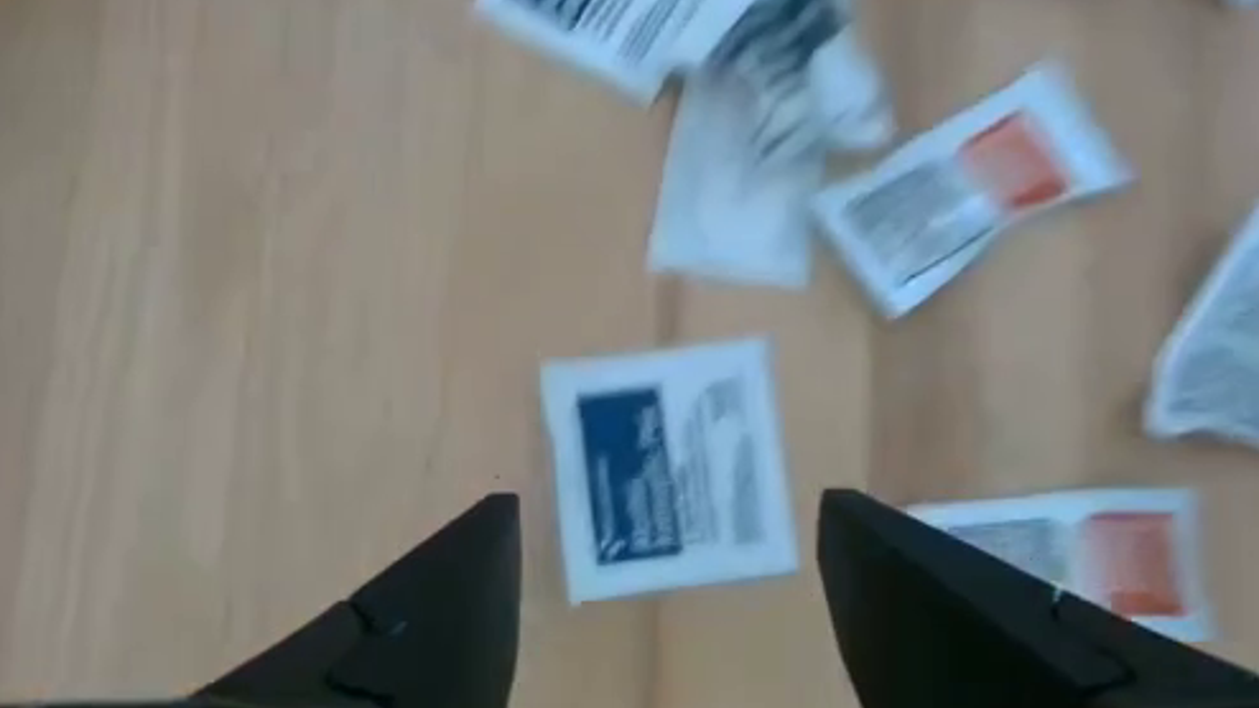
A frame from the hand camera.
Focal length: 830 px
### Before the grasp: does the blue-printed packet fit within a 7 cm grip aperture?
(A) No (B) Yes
B

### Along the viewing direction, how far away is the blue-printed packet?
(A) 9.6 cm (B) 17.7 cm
B

